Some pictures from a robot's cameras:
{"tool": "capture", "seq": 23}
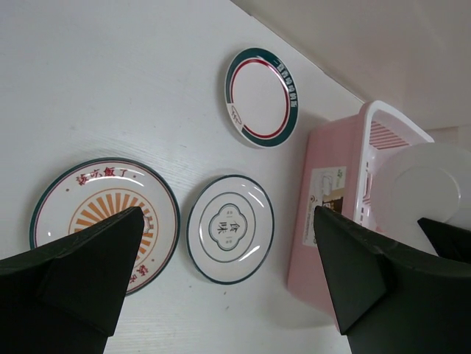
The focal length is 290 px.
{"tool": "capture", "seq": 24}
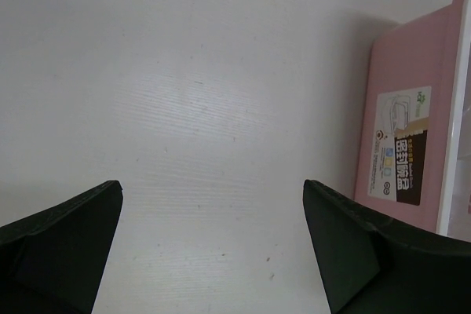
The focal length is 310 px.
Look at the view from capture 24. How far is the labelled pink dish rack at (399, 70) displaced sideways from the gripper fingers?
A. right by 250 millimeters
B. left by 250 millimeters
A
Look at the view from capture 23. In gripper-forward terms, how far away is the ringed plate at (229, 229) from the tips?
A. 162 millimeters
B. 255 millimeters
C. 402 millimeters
A
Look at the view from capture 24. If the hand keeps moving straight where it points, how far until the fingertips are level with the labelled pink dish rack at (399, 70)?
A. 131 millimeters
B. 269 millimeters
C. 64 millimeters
B
